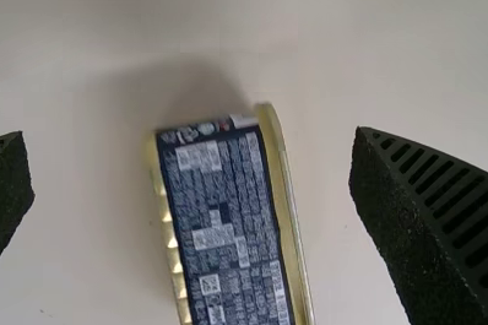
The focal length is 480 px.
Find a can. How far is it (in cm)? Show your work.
Location: (221, 174)
Edges: (166, 246), (296, 220)
Span in pixels = √((296 − 166)² + (246 − 220)²) = 133 px
Actual span ≈ 5.0 cm
Distance = focal length × actual span ÷ span in pixels = 480 × 5.0 ÷ 133 = 18.0 cm
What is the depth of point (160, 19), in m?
0.22
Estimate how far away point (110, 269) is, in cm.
22.7
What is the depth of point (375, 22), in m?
0.24
